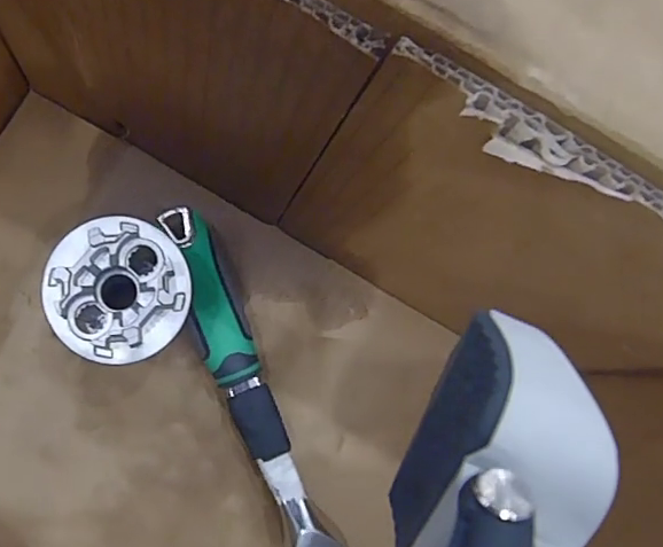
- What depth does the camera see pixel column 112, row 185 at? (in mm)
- Around 273 mm.
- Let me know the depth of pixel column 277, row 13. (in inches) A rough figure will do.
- Around 6 in.
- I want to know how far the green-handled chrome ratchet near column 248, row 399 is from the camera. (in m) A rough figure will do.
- Around 0.25 m.
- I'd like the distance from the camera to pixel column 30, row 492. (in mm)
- Around 240 mm.
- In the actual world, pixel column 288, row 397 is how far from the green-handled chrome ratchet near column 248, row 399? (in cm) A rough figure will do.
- Around 3 cm.
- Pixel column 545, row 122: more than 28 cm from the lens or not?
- No.
